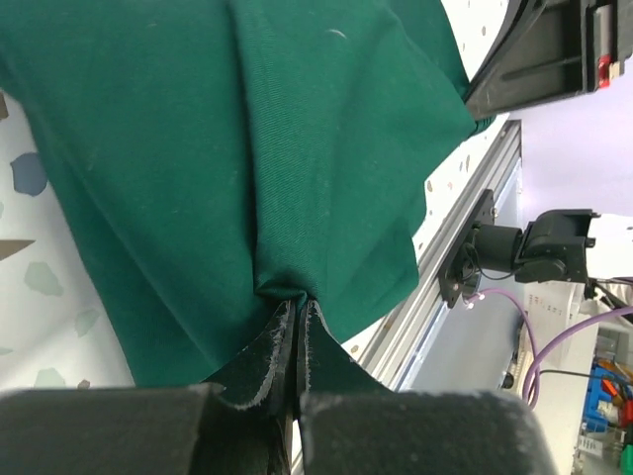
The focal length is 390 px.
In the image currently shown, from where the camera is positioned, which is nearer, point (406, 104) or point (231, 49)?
point (231, 49)

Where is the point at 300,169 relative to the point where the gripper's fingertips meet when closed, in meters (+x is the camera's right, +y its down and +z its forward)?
(-0.001, -0.052, 0.001)

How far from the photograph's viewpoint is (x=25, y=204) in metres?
0.142

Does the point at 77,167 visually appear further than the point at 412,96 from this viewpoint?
No

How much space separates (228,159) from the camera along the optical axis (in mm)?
144

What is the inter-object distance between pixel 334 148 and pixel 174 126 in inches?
2.74

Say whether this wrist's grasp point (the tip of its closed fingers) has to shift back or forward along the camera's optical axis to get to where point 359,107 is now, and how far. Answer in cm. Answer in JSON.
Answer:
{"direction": "forward", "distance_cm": 4.6}

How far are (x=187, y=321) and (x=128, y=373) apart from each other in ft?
0.225

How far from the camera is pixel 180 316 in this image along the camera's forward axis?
143 mm

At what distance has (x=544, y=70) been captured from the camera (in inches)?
10.30

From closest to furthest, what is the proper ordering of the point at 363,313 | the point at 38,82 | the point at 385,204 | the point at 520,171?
1. the point at 38,82
2. the point at 385,204
3. the point at 363,313
4. the point at 520,171

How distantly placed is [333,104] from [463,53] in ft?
1.208

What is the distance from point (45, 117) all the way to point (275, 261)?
88 millimetres

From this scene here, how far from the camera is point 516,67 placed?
0.261 m

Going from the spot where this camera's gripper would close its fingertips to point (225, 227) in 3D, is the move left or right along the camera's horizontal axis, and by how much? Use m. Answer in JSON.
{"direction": "left", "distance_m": 0.027}

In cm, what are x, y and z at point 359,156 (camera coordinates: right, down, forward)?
(1.9, -4.3, 19.8)

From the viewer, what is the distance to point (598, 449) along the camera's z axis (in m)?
2.230

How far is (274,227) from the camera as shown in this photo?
141 mm

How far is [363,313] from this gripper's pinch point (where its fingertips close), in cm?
9.8

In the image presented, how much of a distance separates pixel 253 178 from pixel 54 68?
0.071 meters

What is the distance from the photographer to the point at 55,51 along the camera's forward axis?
0.121 meters

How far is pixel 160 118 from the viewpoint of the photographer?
13.4cm

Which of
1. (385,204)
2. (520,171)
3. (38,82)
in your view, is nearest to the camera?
(38,82)

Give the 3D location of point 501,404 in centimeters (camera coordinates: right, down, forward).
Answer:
(1.5, 1.4, 3.3)

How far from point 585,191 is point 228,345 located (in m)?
0.780

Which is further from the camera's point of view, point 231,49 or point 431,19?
point 431,19

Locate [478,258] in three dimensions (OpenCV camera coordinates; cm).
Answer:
(20.9, 2.4, 51.9)
